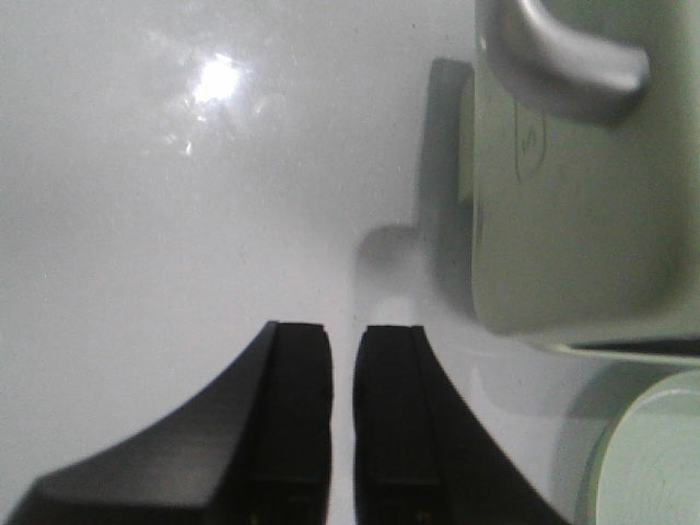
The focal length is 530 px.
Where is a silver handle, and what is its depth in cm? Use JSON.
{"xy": [564, 71], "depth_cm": 13.9}
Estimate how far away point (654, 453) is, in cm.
36.4
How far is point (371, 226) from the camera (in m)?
0.360
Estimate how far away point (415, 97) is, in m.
0.391
